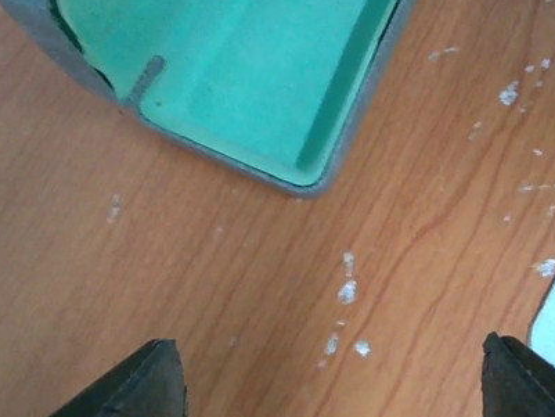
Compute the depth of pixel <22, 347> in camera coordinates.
I'd estimate 6.9 inches.
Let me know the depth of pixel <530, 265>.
Approximately 6.1 inches.
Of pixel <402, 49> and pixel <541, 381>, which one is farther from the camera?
That would be pixel <402, 49>.
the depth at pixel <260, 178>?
Depth: 6.2 inches.
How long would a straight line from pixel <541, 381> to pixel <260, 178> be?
Straight line: 3.9 inches.
